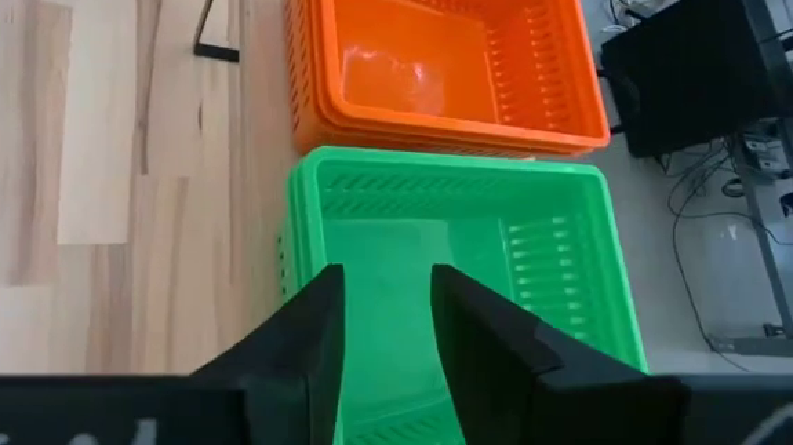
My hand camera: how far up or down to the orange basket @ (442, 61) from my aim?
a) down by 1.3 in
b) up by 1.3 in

b)

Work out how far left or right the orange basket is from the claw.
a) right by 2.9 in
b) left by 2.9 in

a)

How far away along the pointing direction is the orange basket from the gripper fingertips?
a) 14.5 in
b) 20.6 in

a)

